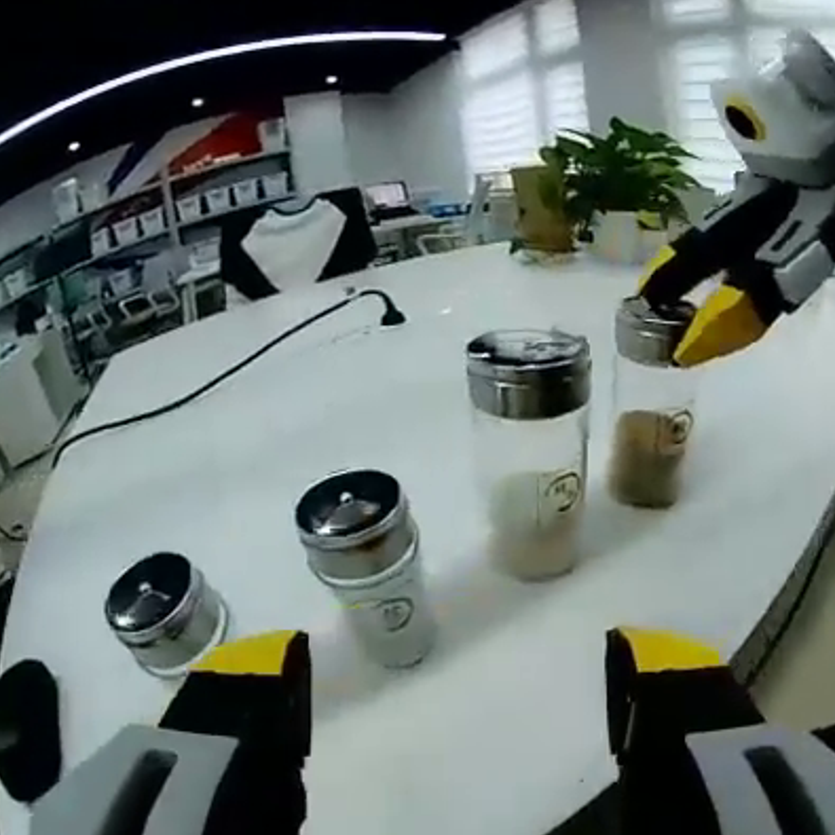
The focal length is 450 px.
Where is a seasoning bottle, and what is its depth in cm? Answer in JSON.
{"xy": [525, 375], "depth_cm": 16.9}
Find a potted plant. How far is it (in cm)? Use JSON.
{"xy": [624, 174], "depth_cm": 84.2}
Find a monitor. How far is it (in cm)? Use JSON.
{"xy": [385, 195], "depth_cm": 313.4}
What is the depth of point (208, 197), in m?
3.73
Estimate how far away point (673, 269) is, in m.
0.23
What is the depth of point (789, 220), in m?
0.16
